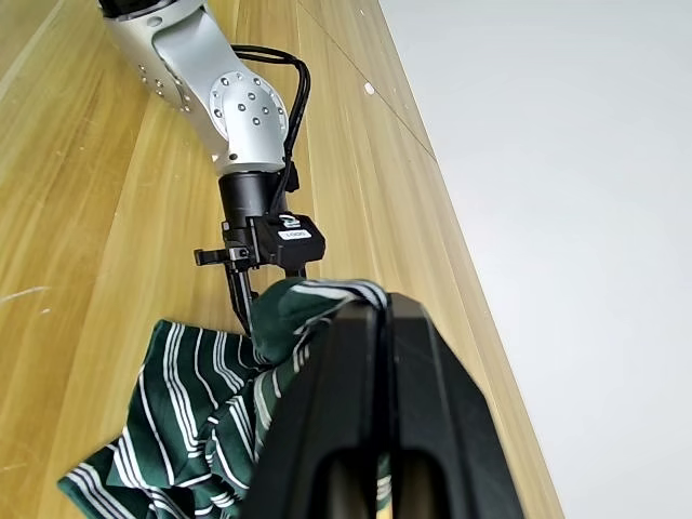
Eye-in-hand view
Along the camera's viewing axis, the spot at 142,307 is 25.1 cm out.
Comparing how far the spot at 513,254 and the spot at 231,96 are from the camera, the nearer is the spot at 231,96.
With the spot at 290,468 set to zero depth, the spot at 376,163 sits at 55.5 cm.
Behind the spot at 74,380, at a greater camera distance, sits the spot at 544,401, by 45.9 cm.
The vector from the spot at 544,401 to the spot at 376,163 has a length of 57.9 cm.
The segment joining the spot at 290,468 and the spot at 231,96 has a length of 25.3 cm.
